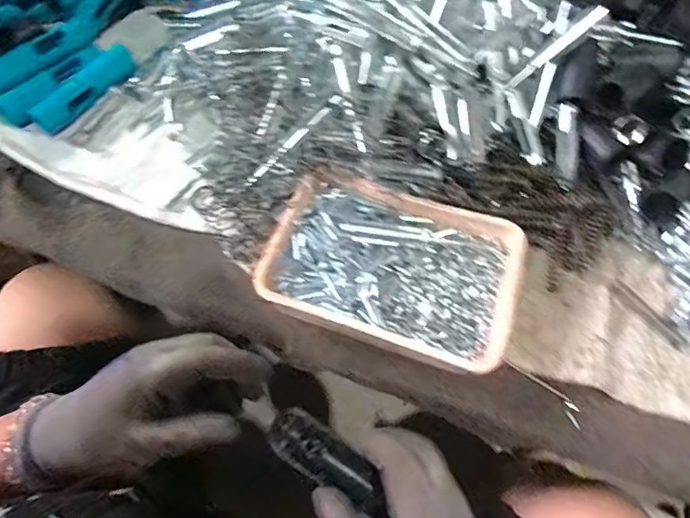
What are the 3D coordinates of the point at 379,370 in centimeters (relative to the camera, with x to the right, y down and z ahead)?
(2.9, 9.1, 40.5)

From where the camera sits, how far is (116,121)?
529mm

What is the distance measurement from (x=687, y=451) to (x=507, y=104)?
33.6 cm

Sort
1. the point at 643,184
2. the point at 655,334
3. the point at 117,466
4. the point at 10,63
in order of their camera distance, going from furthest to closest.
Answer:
the point at 10,63, the point at 643,184, the point at 655,334, the point at 117,466

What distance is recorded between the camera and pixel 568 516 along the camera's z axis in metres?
0.440

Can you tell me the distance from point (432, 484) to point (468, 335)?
13.5cm

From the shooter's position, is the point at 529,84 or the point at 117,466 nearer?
the point at 117,466

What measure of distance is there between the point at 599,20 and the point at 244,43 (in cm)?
34.1

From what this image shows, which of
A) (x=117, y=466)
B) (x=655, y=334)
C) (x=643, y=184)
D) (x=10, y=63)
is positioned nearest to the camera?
(x=117, y=466)

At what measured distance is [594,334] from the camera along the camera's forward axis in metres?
0.416

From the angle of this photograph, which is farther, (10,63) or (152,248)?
(10,63)

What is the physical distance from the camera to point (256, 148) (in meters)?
0.467

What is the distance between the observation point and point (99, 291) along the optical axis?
565 mm

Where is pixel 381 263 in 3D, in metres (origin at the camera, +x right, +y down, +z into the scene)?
(0.032, 0.004, 0.426)

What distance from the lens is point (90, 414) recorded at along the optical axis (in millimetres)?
325

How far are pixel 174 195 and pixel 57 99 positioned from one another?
172 mm

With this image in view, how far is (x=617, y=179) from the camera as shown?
1.562 feet

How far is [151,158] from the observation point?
19.83 inches

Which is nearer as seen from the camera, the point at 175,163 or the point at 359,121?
the point at 359,121

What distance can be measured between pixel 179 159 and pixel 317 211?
0.532ft

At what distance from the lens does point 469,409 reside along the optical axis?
387mm

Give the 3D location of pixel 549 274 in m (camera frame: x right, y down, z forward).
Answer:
(0.187, 0.014, 0.445)

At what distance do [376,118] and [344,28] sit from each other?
12.1cm
